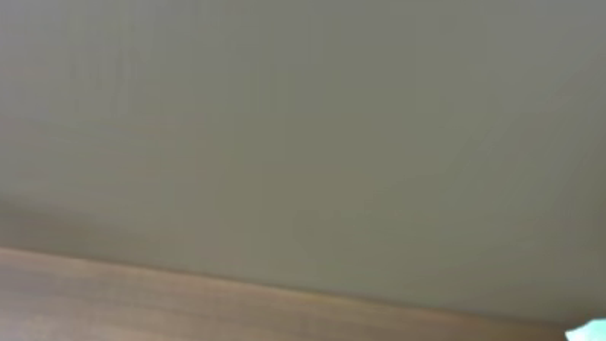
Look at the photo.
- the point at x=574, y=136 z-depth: 21 inches
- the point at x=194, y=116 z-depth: 24 inches
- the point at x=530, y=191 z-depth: 22 inches
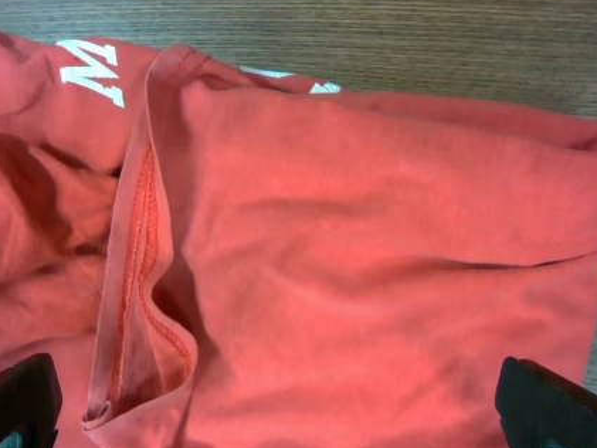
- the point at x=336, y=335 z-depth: 8 inches
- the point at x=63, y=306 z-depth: 9 inches
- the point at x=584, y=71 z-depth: 8 inches
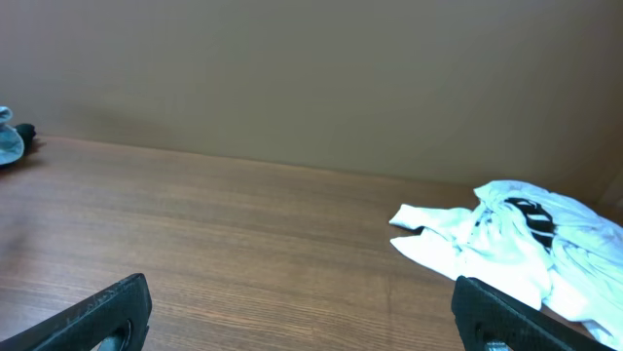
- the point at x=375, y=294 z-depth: 14 inches
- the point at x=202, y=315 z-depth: 12 inches
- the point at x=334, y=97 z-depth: 22 inches
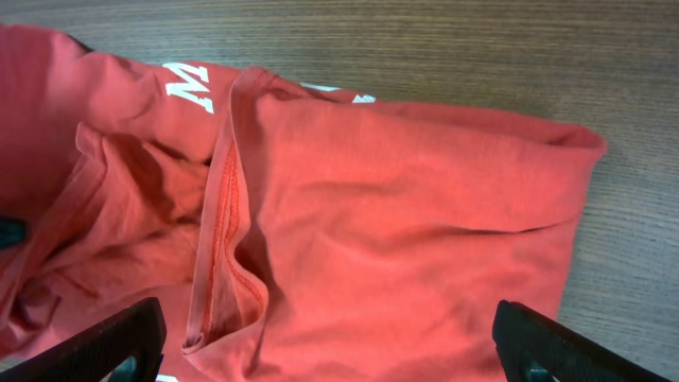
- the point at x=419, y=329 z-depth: 8 inches
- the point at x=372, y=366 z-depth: 8 inches
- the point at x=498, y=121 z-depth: 7 inches
